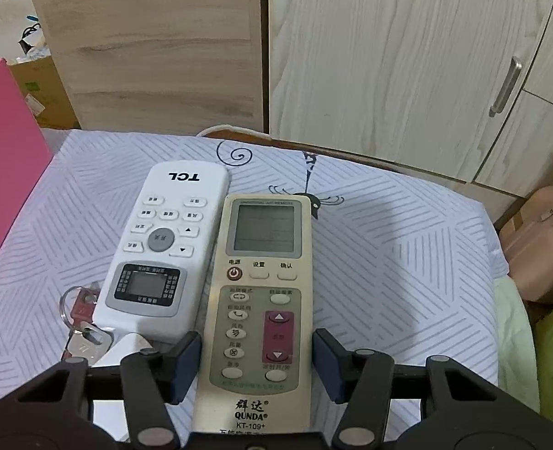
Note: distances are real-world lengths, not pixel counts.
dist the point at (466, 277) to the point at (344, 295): 8.5 cm
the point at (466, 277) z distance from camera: 19.2 cm
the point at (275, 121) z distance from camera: 56.6 cm
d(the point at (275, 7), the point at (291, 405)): 46.7 cm
